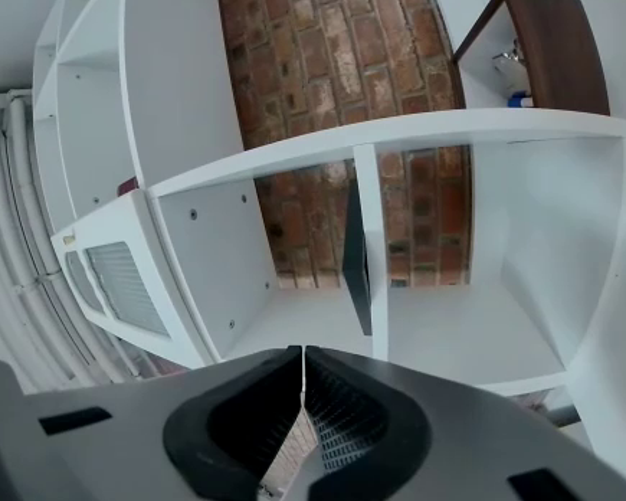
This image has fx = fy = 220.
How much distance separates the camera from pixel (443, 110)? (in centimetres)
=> 33.5 centimetres
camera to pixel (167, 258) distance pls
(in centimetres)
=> 25.0 centimetres
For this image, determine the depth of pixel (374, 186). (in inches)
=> 5.9 inches
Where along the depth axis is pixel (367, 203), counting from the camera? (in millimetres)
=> 155 millimetres
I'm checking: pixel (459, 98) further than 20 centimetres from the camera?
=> yes
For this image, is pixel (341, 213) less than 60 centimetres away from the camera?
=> yes
